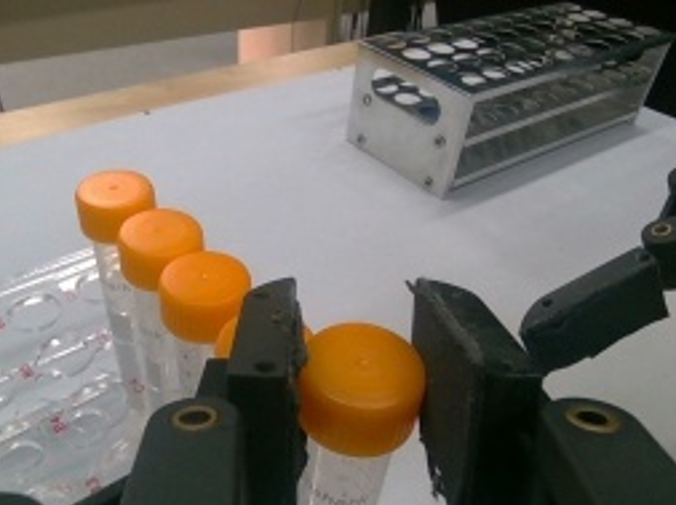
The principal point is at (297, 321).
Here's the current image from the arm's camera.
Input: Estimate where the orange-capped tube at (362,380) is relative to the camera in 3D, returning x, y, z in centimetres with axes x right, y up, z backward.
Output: (1.1, -1.0, -9.3)
